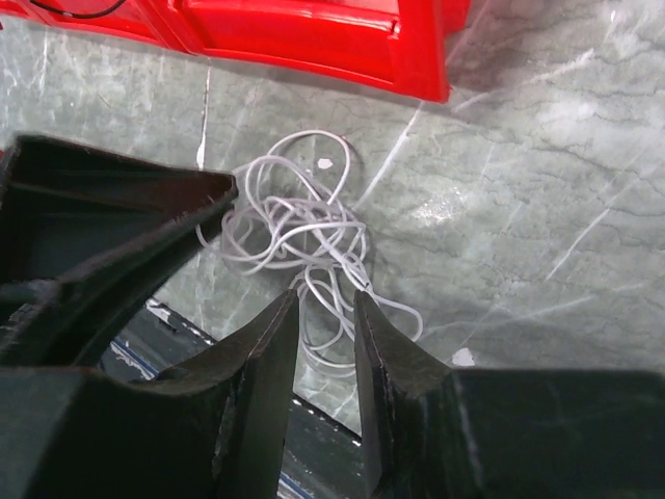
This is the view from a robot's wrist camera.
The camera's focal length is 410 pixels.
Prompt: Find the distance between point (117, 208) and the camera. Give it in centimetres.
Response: around 15.5 cm

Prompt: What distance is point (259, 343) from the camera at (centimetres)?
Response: around 9.2 cm

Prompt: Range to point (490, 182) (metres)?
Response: around 0.152 m

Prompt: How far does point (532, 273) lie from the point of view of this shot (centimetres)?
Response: around 15.1 cm

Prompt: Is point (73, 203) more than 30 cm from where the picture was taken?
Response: no

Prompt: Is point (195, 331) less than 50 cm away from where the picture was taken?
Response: yes

